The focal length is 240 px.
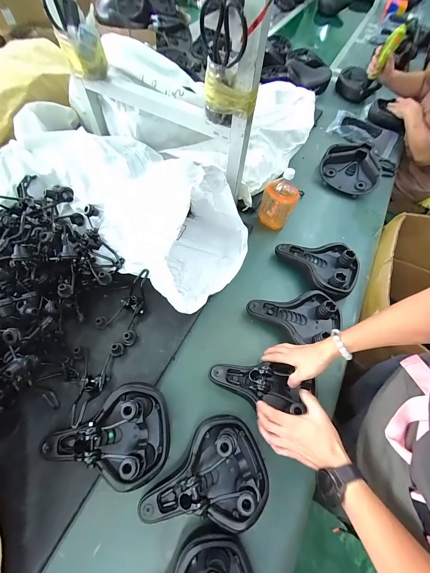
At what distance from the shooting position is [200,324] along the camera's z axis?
69.0 centimetres

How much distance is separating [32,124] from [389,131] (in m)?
1.495

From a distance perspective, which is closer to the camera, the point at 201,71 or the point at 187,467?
the point at 187,467

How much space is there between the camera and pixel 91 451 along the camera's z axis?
0.433m

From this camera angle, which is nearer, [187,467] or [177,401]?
[187,467]

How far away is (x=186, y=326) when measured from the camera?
2.184 feet

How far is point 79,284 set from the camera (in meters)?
0.636

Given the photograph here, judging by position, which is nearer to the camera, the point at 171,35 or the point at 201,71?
the point at 201,71

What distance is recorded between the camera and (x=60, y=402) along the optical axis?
21.42 inches

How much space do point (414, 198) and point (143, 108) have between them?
1.390 metres

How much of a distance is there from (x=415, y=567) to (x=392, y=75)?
184.3cm

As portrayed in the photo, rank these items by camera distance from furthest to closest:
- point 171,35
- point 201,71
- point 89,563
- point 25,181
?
point 171,35 → point 201,71 → point 25,181 → point 89,563

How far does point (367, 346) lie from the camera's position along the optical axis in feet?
1.441

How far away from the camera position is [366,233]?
891 mm

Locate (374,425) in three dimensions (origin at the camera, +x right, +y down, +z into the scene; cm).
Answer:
(29.1, 25.5, 44.0)

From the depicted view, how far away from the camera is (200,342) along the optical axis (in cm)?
67.9

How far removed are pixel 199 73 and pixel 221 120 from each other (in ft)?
2.621

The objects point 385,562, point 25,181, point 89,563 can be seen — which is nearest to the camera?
point 385,562

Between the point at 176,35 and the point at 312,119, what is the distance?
3.332ft

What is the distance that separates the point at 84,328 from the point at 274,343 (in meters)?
0.541

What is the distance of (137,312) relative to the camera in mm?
652

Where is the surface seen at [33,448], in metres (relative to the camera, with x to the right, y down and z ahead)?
(-0.382, 0.341, 0.507)

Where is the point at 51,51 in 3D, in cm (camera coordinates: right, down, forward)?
(-59.7, -85.5, 87.8)
